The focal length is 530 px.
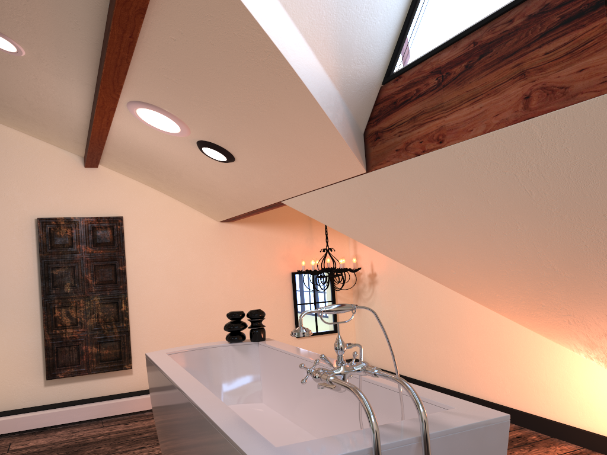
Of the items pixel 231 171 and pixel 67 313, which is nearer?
pixel 231 171

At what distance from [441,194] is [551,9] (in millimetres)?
805

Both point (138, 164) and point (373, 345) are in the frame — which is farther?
point (373, 345)

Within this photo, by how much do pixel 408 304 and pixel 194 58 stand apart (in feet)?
9.89

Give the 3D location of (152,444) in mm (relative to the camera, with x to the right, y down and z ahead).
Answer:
(-1015, 1311, 3520)

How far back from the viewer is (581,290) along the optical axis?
197 centimetres

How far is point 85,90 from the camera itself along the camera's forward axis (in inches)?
111

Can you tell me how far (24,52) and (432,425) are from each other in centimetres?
252

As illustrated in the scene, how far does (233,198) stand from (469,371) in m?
2.15

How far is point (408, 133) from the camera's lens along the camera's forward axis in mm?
2163

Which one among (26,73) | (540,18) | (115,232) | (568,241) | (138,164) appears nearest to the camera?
(540,18)

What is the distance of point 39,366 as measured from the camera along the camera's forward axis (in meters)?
4.16

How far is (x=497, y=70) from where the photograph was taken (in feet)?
5.65

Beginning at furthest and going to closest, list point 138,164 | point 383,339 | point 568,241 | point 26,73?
point 383,339
point 138,164
point 26,73
point 568,241

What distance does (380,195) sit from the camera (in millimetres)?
2505

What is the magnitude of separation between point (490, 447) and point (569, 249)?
0.75 metres

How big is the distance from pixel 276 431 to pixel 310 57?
1.83m

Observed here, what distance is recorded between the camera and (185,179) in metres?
3.90

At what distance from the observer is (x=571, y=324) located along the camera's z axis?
216 centimetres

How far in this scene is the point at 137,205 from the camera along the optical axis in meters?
4.53

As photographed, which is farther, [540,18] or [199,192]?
[199,192]

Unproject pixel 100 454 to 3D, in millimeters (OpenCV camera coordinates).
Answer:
(-1305, 1326, 3375)

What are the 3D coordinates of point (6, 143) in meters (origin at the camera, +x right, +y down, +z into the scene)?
(-2.35, -0.83, 4.15)
